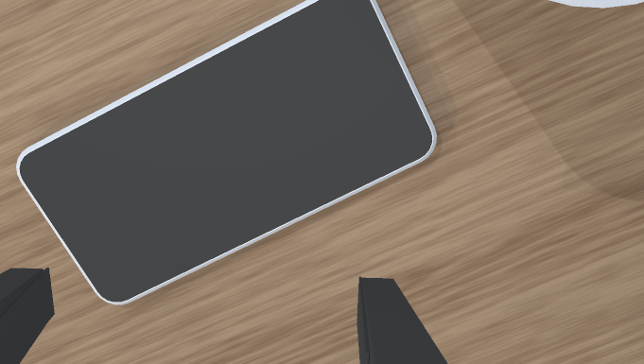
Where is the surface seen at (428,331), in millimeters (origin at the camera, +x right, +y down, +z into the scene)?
(46, 65, 268)

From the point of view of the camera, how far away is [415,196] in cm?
25.1

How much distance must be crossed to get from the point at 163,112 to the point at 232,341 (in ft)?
0.342

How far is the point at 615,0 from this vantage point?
0.120 metres

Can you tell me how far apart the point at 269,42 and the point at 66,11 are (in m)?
0.076

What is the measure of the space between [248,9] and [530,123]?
11.7 centimetres

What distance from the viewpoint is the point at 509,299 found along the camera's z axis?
0.866ft

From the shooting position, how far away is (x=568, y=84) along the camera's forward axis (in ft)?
0.781

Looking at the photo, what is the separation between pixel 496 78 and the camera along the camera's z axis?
0.779 feet

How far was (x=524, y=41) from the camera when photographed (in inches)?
9.19

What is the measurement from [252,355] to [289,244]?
5.4 cm

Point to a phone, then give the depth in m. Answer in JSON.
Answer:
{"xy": [232, 146], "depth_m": 0.236}

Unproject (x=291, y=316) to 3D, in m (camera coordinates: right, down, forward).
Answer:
(-0.013, 0.057, 0.266)

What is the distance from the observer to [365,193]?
0.821ft

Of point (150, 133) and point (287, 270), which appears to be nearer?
point (150, 133)

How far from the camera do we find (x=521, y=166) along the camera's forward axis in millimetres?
247
